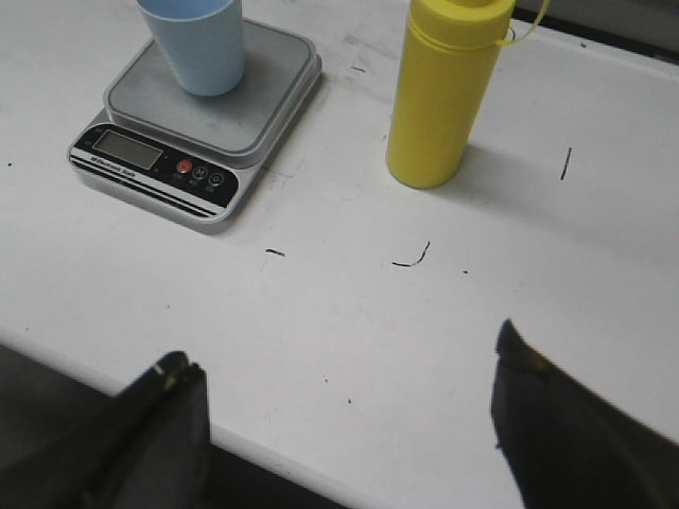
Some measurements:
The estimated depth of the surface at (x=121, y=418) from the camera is 8.4 centimeters.
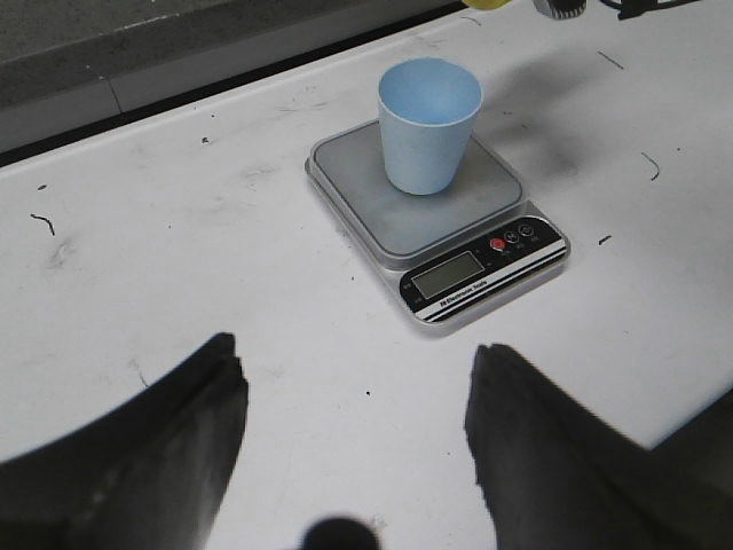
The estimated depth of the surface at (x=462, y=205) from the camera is 44.6 centimeters.
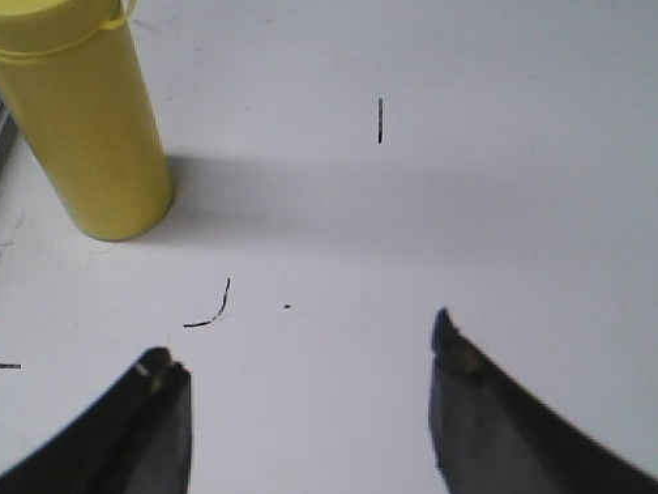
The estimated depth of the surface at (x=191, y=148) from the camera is 40.1 centimeters.
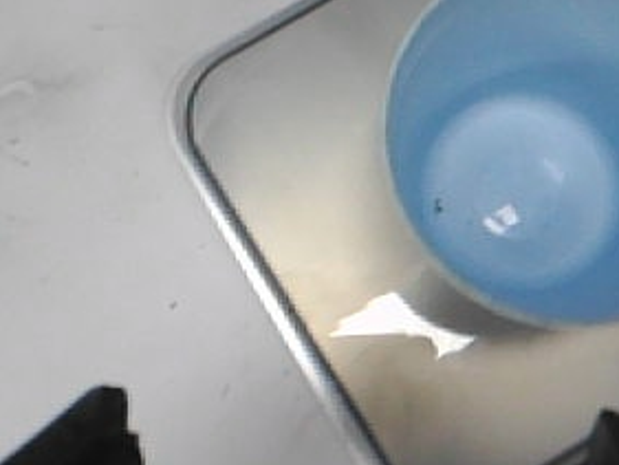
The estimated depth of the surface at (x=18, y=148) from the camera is 33.3 centimeters.
